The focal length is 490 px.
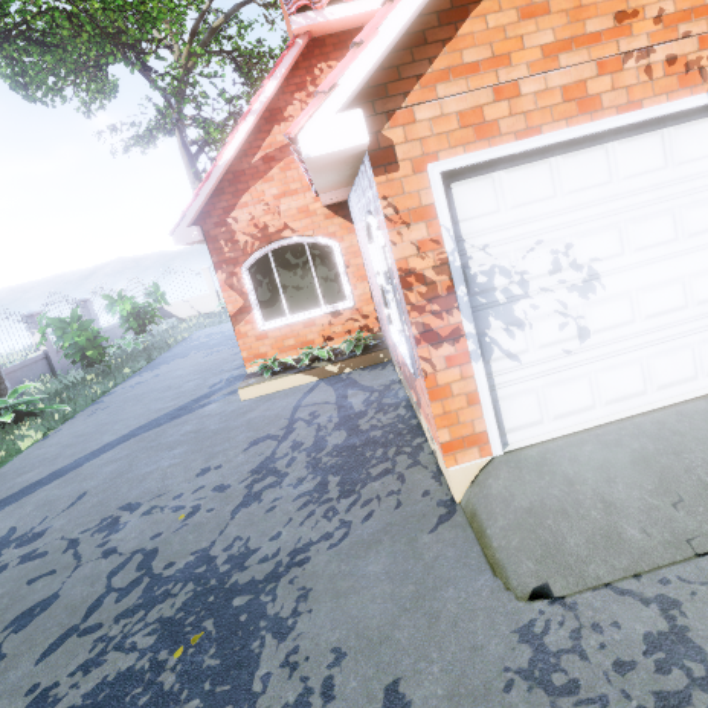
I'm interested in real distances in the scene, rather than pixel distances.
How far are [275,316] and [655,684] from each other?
8472mm

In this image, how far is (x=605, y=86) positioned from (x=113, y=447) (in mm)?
8789

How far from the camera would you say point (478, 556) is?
376 cm

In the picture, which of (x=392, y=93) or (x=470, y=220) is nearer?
(x=392, y=93)

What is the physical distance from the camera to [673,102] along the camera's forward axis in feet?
11.9

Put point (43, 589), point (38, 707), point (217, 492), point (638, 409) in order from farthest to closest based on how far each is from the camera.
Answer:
point (217, 492) → point (43, 589) → point (638, 409) → point (38, 707)

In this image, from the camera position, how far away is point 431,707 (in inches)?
110

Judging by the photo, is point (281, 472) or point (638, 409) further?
point (281, 472)

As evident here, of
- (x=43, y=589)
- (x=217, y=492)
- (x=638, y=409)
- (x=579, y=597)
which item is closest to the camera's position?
(x=579, y=597)

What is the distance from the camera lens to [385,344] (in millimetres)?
9553

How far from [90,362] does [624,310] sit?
15.2m

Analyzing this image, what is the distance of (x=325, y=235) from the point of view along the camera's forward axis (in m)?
9.63

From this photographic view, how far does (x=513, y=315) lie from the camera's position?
4.16m

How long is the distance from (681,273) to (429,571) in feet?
10.8

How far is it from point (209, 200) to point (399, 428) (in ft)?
19.7

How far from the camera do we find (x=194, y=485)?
6365 millimetres

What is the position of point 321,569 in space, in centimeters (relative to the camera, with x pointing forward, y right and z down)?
(414, -25, 172)

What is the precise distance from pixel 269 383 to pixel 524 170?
21.5 feet

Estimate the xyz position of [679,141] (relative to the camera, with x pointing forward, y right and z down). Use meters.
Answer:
(3.84, 2.76, -1.81)

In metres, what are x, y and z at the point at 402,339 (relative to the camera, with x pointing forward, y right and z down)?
(5.72, 0.58, -0.19)

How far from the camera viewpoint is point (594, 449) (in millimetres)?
4078

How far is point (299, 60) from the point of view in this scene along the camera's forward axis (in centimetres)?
881

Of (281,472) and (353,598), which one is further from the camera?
(281,472)
